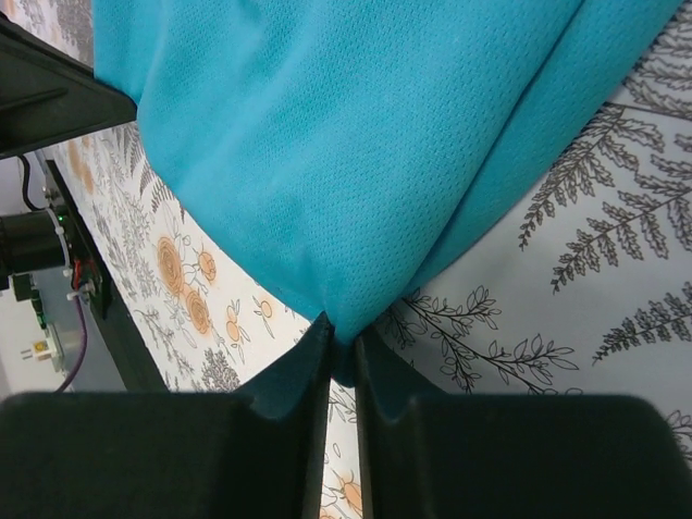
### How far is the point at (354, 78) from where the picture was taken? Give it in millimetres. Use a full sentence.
The range from the camera to the point at (354, 78) is 113 mm.

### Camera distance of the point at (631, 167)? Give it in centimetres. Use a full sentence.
The point at (631, 167) has a depth from the camera of 8 cm.

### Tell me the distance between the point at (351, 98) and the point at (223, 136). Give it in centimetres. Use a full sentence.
distance from the point at (351, 98) to the point at (223, 136) is roughly 7 cm

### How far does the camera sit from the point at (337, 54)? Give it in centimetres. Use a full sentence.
Looking through the camera, the point at (337, 54) is about 12 cm away.

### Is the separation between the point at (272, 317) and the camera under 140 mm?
no

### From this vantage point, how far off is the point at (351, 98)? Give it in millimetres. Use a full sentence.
The distance between the lens and the point at (351, 98) is 115 mm.

